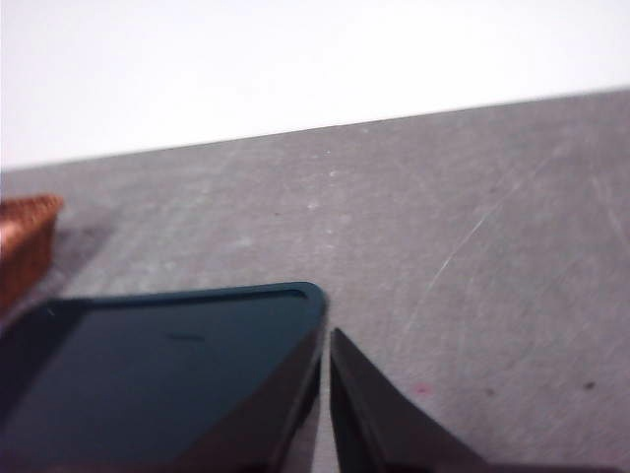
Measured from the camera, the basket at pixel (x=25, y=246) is 39.8 cm away.
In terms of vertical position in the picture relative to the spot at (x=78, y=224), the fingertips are further down.
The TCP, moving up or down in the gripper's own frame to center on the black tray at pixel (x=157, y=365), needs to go 12.3 cm down.
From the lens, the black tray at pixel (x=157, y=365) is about 30.8 cm away.
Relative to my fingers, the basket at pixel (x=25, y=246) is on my left.
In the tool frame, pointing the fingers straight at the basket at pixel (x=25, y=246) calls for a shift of 26.6 cm left and 8.2 cm down.
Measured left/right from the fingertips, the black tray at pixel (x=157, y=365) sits 11.4 cm left.
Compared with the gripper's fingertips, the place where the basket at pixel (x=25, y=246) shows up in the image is higher.
